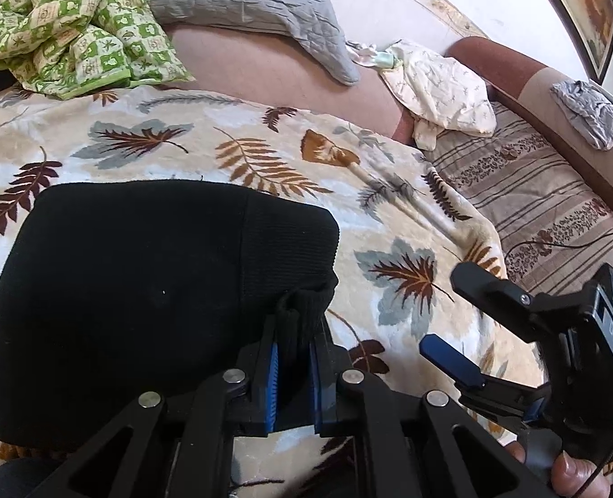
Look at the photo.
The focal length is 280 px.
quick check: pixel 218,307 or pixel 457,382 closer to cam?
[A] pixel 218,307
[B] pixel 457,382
A
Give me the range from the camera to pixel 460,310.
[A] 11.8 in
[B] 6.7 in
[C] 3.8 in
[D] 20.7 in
A
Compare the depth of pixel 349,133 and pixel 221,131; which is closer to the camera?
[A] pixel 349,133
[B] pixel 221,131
B
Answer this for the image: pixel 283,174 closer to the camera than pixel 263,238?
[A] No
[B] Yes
A
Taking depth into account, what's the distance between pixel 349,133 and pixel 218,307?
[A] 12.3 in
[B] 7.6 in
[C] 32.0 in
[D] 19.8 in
D
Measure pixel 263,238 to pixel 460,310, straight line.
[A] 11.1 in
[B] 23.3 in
A
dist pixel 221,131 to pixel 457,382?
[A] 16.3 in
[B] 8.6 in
A
